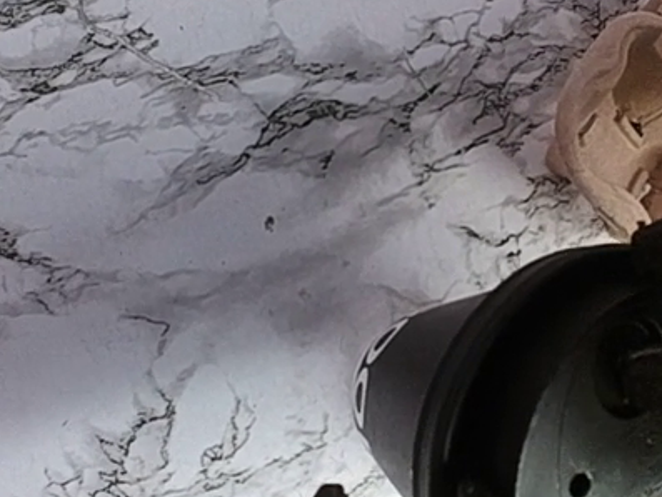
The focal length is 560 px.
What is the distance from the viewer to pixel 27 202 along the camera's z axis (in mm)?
181

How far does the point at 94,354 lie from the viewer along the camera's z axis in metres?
0.182

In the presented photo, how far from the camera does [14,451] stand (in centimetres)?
17.1

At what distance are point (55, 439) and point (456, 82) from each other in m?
0.208

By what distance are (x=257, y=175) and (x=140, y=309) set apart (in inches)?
2.48

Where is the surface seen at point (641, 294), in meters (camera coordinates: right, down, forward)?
(0.058, 0.009, 0.094)

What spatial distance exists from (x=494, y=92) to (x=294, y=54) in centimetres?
8.7

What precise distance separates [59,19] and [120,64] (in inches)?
1.32

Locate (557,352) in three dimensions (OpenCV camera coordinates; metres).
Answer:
(0.038, 0.018, 0.089)

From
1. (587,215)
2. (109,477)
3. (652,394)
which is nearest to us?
(652,394)

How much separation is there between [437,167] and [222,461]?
137mm

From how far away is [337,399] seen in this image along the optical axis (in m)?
0.200

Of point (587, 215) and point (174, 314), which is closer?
point (174, 314)

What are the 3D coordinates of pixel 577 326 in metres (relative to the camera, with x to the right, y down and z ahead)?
(0.042, 0.014, 0.091)

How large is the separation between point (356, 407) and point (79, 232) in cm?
11.6

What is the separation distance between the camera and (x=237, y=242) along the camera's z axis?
197mm

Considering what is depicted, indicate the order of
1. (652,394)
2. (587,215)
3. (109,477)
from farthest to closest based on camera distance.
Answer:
1. (587,215)
2. (109,477)
3. (652,394)

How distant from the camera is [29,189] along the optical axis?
182mm

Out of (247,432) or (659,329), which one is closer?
(659,329)

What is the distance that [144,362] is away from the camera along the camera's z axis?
186 millimetres

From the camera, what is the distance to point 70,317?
0.181 metres

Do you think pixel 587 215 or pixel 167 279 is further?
pixel 587 215

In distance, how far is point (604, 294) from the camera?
0.311 ft
